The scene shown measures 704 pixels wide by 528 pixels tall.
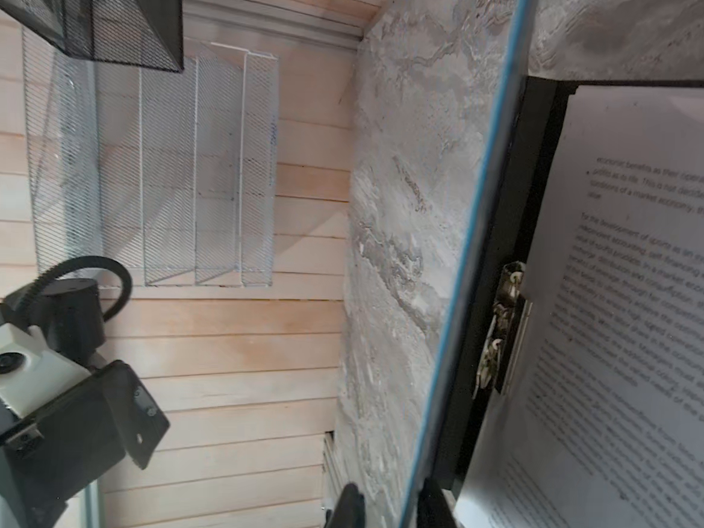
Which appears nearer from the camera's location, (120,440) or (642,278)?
(642,278)

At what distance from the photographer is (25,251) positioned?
68.6 centimetres

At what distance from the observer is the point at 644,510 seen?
6.73 inches

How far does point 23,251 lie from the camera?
2.246 feet

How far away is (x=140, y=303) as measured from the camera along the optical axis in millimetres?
737

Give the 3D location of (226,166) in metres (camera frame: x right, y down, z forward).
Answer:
(-0.183, -0.135, 0.620)

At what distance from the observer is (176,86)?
584mm

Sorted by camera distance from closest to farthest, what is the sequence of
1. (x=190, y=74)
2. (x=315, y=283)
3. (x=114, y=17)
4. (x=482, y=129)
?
(x=482, y=129) < (x=114, y=17) < (x=190, y=74) < (x=315, y=283)

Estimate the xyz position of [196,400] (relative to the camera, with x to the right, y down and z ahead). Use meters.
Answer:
(-0.292, 0.243, 0.791)

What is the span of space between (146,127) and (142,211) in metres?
0.112

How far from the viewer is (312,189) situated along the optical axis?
2.531ft

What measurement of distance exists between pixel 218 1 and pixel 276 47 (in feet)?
0.332

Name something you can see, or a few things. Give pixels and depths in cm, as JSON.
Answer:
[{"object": "clip", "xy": [504, 327], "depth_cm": 27.2}]

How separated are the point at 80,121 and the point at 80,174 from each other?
68 millimetres

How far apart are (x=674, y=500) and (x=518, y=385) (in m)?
0.105

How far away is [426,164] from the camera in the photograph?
411 millimetres

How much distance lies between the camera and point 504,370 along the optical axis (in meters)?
0.269

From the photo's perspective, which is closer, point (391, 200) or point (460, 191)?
point (460, 191)
